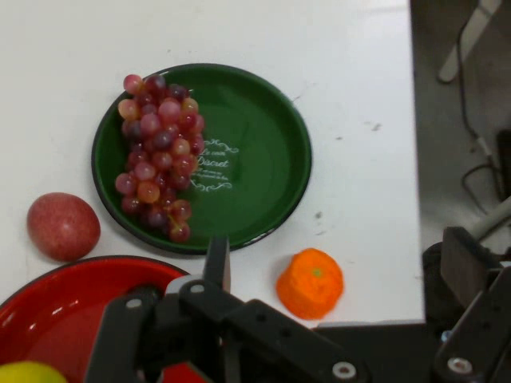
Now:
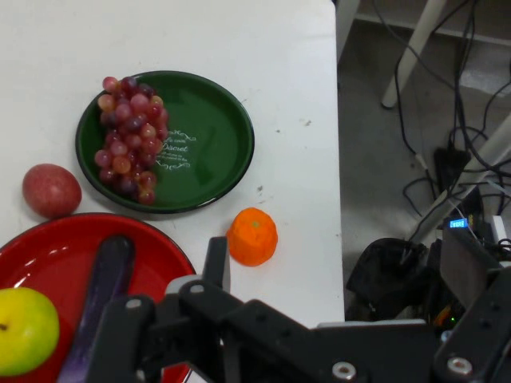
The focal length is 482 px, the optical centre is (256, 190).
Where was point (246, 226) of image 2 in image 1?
[306, 275]
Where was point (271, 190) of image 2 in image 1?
[332, 217]
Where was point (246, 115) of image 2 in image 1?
[300, 118]
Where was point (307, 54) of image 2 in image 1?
[373, 36]
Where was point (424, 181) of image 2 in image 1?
[486, 169]
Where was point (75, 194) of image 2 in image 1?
[91, 231]
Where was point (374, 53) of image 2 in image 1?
[430, 18]
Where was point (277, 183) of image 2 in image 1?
[340, 208]
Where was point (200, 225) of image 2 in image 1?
[246, 265]
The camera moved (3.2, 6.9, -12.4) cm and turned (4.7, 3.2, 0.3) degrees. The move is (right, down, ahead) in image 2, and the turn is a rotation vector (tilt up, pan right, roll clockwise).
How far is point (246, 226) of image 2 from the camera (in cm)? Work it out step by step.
Same point in image 1: (306, 275)
Lens distortion: small
With the camera's turn undone = (306, 275) rotated by (-4.7, -3.2, -0.3) degrees = (280, 316)
Parallax in y = 316 − 226 = 90 px
Pixels from centre = 316 − 190 = 126 px
Depth = (focal length × move down − pixels from centre × move ahead) ÷ parallax = (482 × 6.9 − 126 × (-12.4)) ÷ 90 = (3325.8 − (-1562.4)) ÷ 90 = 4888.2 ÷ 90 = 54.3 cm
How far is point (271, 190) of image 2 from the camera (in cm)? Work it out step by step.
Same point in image 1: (332, 217)
Lens distortion: small
With the camera's turn undone = (332, 217) rotated by (-4.7, -3.2, -0.3) degrees = (305, 256)
Parallax in y = 256 − 190 = 66 px
Pixels from centre = 256 − 190 = 66 px
Depth = (focal length × move down − pixels from centre × move ahead) ÷ parallax = (482 × 6.9 − 66 × (-12.4)) ÷ 66 = (3325.8 − (-818.4)) ÷ 66 = 4144.2 ÷ 66 = 62.8 cm
